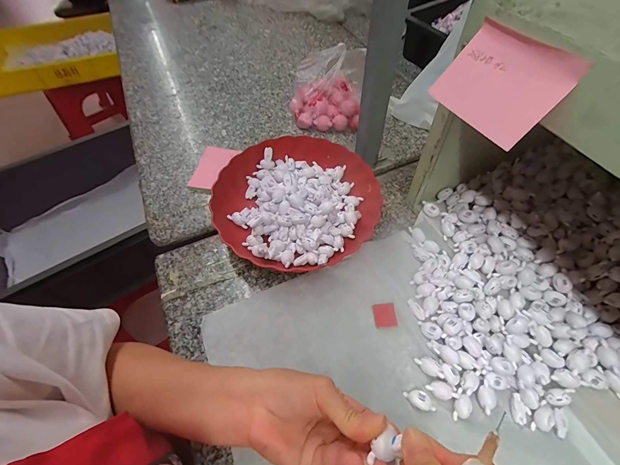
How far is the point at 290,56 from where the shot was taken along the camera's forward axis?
2.581ft

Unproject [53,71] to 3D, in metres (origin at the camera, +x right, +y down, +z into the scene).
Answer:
(-1.104, -0.691, 1.339)

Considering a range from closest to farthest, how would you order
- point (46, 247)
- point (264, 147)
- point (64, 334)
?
point (64, 334) → point (264, 147) → point (46, 247)

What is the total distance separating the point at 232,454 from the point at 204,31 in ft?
3.342

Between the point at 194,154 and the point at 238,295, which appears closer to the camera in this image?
the point at 238,295

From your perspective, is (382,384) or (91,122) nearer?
(382,384)

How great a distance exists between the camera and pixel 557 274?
38.5 centimetres

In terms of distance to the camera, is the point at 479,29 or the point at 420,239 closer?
the point at 479,29

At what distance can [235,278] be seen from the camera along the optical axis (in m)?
0.442

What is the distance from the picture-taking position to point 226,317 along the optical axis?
40.9 cm

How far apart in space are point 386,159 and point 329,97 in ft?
0.525

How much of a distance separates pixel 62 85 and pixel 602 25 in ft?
6.377

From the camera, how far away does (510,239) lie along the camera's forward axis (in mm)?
415

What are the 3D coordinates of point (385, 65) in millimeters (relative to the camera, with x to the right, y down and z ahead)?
(97, -214, 400)

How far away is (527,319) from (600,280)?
117 mm

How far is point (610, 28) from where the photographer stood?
0.747 ft

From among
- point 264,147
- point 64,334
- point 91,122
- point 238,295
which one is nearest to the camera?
point 64,334

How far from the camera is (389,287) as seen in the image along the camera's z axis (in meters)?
0.419

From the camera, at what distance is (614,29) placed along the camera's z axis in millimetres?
225

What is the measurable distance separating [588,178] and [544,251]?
0.153 m

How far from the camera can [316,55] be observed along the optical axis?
0.574 meters

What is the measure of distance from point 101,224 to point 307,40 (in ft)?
2.526

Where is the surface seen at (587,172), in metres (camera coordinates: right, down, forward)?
(0.408, -0.089, 0.459)
